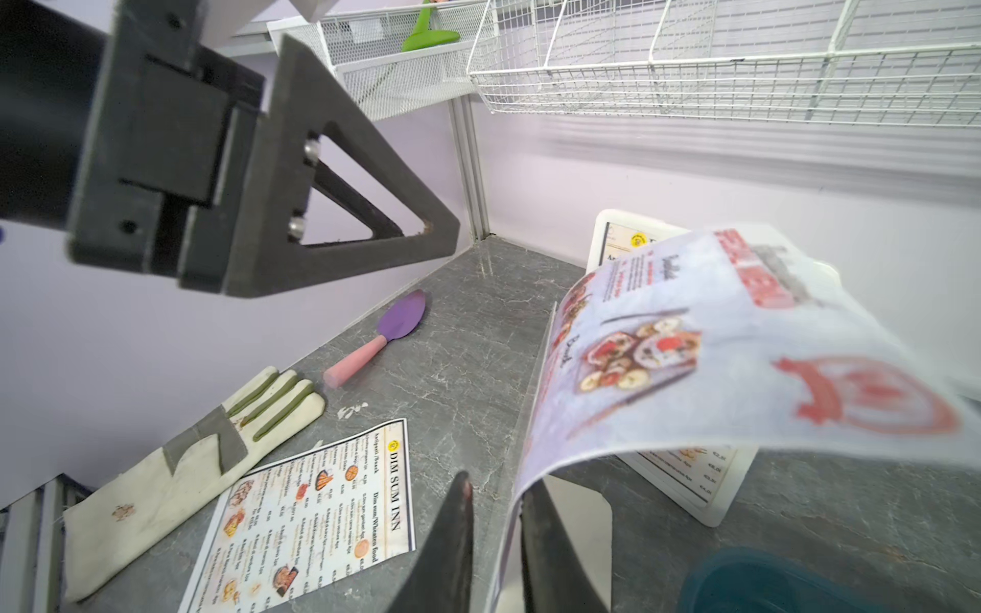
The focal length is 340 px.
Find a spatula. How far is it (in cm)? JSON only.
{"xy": [381, 339], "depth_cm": 52.3}
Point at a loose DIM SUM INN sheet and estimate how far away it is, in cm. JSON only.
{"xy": [318, 521], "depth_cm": 34.1}
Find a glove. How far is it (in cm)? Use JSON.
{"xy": [185, 467], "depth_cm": 40.1}
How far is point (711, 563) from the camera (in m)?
0.217
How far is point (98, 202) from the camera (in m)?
0.074
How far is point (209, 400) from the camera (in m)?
0.501
